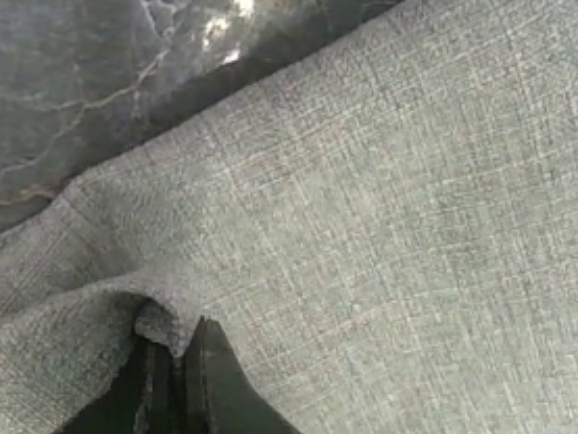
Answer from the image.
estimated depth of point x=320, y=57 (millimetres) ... 150
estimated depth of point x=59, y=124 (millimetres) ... 148
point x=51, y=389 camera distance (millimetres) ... 139
